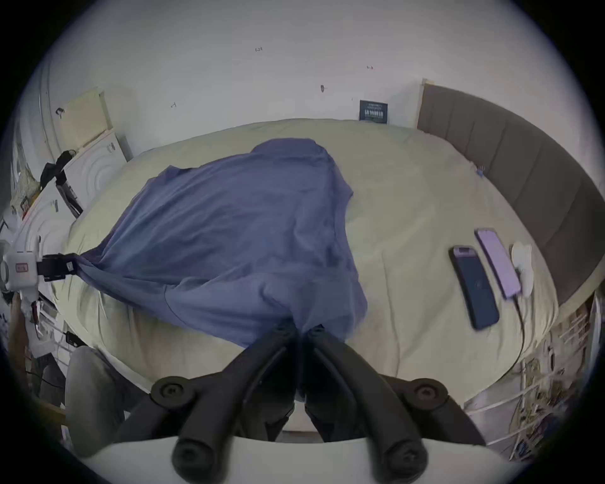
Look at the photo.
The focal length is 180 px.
What's farther from the viewpoint: pixel (298,178) or pixel (407,271)?
In terms of distance to the camera, between pixel (298,178) and pixel (407,271) the larger belongs to pixel (298,178).
depth of pixel (230,257)
Measure in millimetres.
The estimated depth of pixel (230,257) from the camera is 248 mm.
how far between pixel (460,250) and pixel (407,271)
Measure in millimetres.
The straight-line distance between pixel (460,250) and pixel (407,271) is 130 mm.
From where this photo was taken, how far away is pixel (203,339)? Measure in millimetres.
From the viewpoint of this photo, pixel (203,339) is 190 mm away.
Pixel (366,244) is how far from the camera? Measure in millimetres.
The estimated depth of pixel (366,244) from the camera is 265 mm.
Give me the depth of pixel (196,264). Measure in millimetres.
Pixel (196,264) has a depth from the camera of 239 mm.
What is the depth value of pixel (460,250)? Measure in millimetres.
The camera sees pixel (460,250) at a depth of 237 mm.
